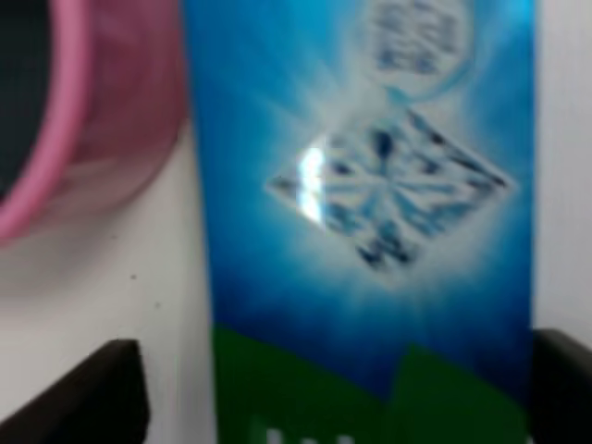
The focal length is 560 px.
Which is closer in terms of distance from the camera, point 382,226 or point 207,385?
point 382,226

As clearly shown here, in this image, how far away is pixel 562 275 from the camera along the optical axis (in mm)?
103

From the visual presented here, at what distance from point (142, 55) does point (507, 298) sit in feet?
0.22

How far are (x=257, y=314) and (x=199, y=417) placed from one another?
52mm

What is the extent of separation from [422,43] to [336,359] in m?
0.05

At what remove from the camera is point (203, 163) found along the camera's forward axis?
84 mm

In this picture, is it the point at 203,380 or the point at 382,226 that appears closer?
the point at 382,226

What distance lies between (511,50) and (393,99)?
0.053ft

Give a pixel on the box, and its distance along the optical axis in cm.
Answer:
(370, 232), 8.1 cm

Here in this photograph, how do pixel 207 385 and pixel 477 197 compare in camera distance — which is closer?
pixel 477 197

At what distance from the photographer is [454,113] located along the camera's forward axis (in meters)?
0.08

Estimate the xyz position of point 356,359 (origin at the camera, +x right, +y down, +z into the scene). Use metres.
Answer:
(0.009, 0.021, 0.085)

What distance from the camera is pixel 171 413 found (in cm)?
12.8

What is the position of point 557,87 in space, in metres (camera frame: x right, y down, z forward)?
(0.046, -0.023, 0.100)

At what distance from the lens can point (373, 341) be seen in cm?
8.4

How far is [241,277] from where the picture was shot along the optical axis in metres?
0.09

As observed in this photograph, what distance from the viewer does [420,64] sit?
75 mm

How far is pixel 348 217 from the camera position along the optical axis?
8.1 centimetres
